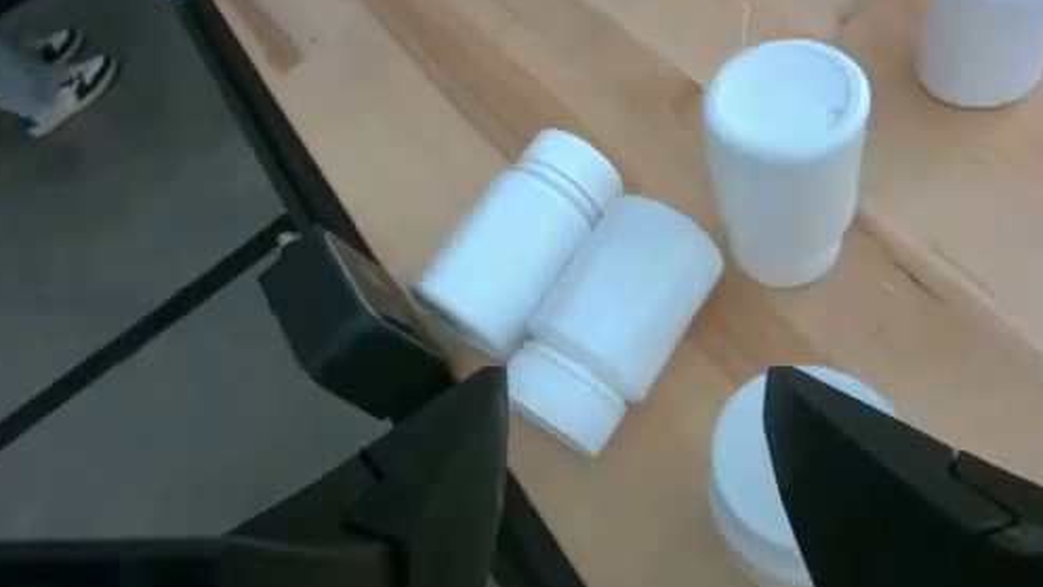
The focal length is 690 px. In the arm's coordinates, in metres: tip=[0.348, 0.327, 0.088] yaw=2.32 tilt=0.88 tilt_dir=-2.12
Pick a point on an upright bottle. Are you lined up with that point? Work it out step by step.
Upright bottle: pixel (745, 468)
Where the gripper would land, going straight down: (712, 486)
Error right in the image ≈ 0.009 m
Error up in the image ≈ 0.002 m
Image right, in the arm's axes = (cos(yaw), sin(yaw)) = (cos(2.32), sin(2.32)) = (-0.681, 0.732)
Image up, in the arm's axes = (-sin(yaw), cos(yaw)) = (-0.732, -0.681)
Move = error right * image right + error up * image up = 0.009 * (-0.681, 0.732) + 0.002 * (-0.732, -0.681) = (-0.008, 0.005) m
Goal = tip + move = (0.348, 0.327) + (-0.008, 0.005) = (0.340, 0.332) m
Length of the move = sqrt((-0.008)^2 + 0.005^2) = 0.009 m
Lined up (within 0.02 m)? 0.009 < 0.02, so yes
